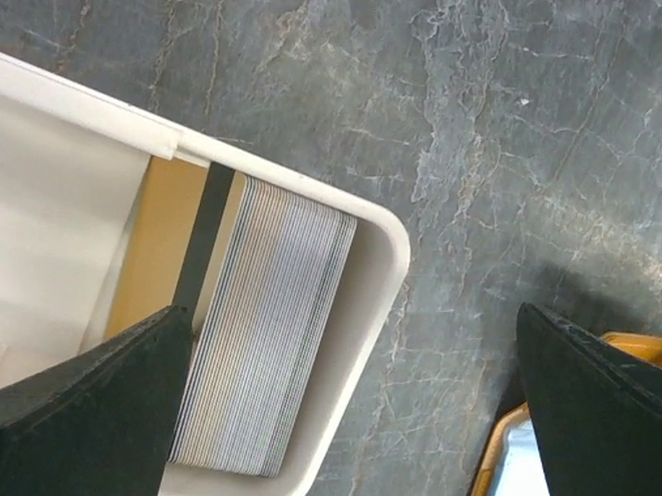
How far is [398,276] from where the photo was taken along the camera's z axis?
15.8cm

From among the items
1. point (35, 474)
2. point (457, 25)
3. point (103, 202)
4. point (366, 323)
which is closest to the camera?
point (35, 474)

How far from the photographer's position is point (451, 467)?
0.266 m

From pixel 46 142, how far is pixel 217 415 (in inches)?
3.88

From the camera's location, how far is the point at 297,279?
15.6cm

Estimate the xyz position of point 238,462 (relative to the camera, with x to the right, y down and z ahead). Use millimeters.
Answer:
(-27, 63, 167)

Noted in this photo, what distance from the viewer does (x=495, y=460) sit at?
0.268m

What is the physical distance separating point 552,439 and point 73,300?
154 mm

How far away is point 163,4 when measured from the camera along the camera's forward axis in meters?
0.177

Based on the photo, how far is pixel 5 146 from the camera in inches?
6.85

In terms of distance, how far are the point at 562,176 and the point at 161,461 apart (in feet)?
0.642

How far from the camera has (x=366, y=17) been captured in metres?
0.196

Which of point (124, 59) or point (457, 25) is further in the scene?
point (457, 25)

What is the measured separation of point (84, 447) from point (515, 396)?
0.220 meters

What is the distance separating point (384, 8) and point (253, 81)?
53 mm

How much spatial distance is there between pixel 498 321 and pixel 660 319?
10.1 centimetres

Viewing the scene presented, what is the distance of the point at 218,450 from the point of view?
0.536 ft

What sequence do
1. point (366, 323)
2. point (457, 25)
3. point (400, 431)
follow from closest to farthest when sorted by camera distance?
point (366, 323)
point (457, 25)
point (400, 431)

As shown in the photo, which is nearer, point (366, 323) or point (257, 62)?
point (366, 323)

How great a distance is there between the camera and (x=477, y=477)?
272mm

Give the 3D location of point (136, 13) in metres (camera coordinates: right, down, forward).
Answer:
(-0.059, -0.072, 0.175)

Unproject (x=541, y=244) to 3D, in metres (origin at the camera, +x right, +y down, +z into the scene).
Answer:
(0.094, -0.001, 0.247)

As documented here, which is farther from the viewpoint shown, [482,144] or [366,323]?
[482,144]
